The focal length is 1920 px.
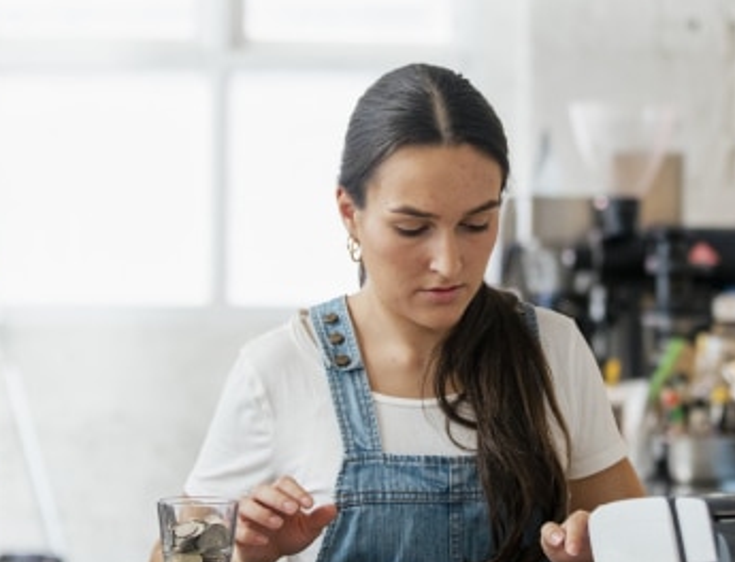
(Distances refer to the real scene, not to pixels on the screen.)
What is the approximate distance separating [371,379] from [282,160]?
453 centimetres

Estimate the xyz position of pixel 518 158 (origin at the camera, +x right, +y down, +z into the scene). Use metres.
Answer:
(0.53, -0.43, 6.69)

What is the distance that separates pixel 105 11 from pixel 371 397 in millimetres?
4786

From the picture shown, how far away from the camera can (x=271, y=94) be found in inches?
279

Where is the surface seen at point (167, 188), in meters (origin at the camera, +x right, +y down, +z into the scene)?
(-0.74, -0.34, 7.07)

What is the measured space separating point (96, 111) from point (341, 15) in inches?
38.3

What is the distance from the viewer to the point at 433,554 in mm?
2541

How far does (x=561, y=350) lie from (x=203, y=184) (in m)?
4.48

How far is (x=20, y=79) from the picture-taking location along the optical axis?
278 inches

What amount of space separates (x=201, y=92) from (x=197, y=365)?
3.29 ft

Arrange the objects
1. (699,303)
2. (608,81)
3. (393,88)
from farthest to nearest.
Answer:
(608,81) > (699,303) > (393,88)

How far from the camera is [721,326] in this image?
5046 millimetres

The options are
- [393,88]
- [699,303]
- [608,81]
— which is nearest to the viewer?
[393,88]

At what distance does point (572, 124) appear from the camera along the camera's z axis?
6.50m

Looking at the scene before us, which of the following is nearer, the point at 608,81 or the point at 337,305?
the point at 337,305

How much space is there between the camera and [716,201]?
21.4 ft

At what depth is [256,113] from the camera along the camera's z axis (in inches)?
279

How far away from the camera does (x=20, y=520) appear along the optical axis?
6.99 metres

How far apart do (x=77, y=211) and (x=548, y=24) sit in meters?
1.88

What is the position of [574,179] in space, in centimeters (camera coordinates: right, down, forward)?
(69, -34, 643)

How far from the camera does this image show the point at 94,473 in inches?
274

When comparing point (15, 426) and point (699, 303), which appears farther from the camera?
point (15, 426)

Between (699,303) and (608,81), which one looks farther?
(608,81)
